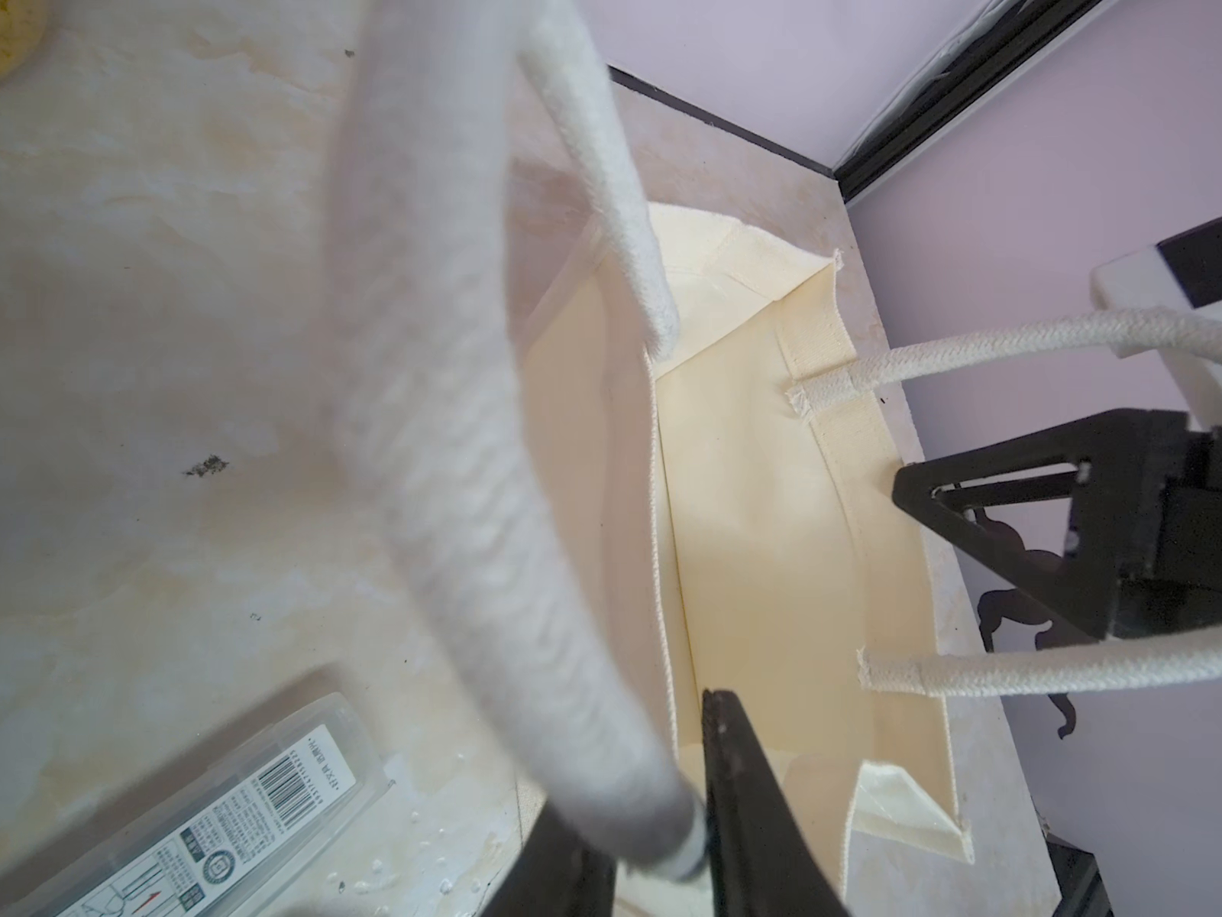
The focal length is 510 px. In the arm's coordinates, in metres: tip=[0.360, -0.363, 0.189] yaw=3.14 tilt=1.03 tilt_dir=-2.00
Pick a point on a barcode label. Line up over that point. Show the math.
Barcode label: pixel (282, 781)
Going straight down, the gripper lands at: (430, 708)
Error right in the picture ≈ -0.049 m
Error up in the picture ≈ -0.021 m
Picture right, in the arm's axes = (cos(yaw), sin(yaw)) = (cos(3.14), sin(3.14)) = (-1.000, 0.002)
Picture up, in the arm's axes = (-sin(yaw), cos(yaw)) = (-0.002, -1.000)
Move = error right × picture right + error up × picture up = -0.049 × (-1.000, 0.002) + (-0.021) × (-0.002, -1.000) = (0.049, 0.021) m
Target = tip + move = (0.360, -0.363) + (0.049, 0.021) = (0.409, -0.342) m
Distance to move = √(0.049² + 0.021²) = 0.053 m
Lined up to begin with (within 0.02 m)? 0.053 ≥ 0.02, so no
